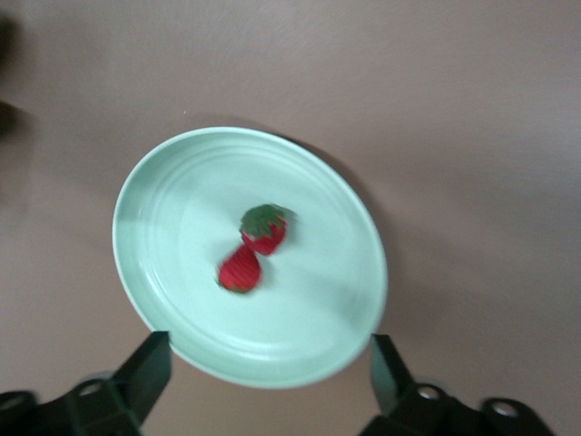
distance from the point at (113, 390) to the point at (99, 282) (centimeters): 24.0
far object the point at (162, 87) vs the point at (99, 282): point at (99, 282)
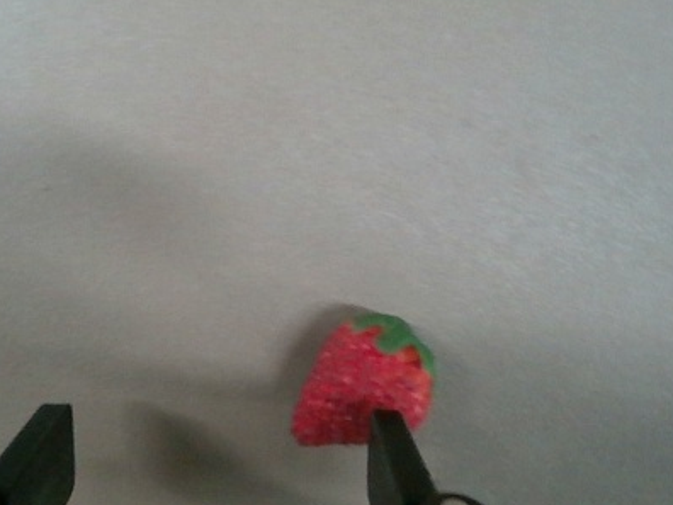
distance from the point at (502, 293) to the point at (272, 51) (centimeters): 8.9
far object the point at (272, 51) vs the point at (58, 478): point at (272, 51)
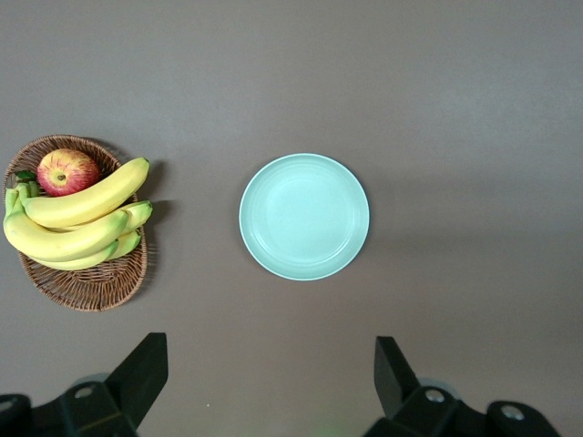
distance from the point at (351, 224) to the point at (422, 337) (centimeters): 24.0
